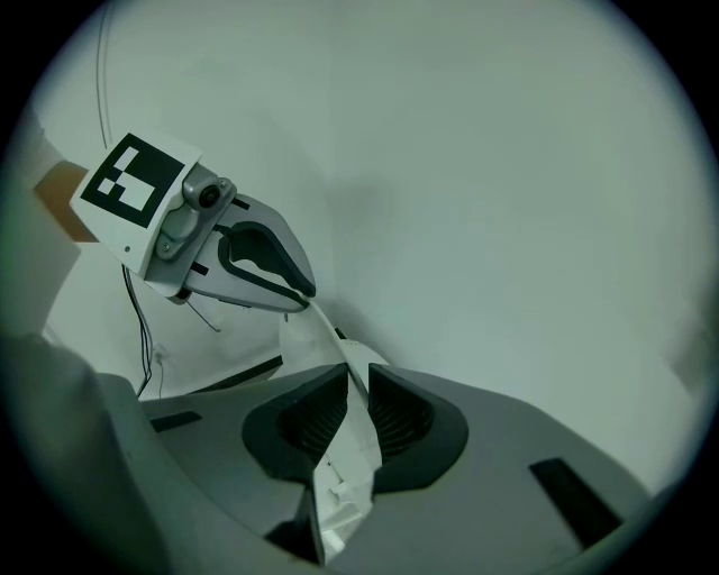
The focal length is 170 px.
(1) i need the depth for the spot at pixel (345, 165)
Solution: 512 mm, roughly.
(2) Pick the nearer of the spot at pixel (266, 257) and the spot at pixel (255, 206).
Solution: The spot at pixel (255, 206) is closer to the camera.
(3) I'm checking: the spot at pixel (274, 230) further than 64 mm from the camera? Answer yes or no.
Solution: Yes
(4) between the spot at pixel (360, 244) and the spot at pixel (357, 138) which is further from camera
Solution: The spot at pixel (360, 244) is deeper.
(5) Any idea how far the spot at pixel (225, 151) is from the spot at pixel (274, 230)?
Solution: Around 528 mm, point to point.
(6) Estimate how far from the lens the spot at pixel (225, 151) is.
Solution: Roughly 348 mm from the viewpoint.
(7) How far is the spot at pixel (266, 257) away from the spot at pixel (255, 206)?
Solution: 51 mm or so.
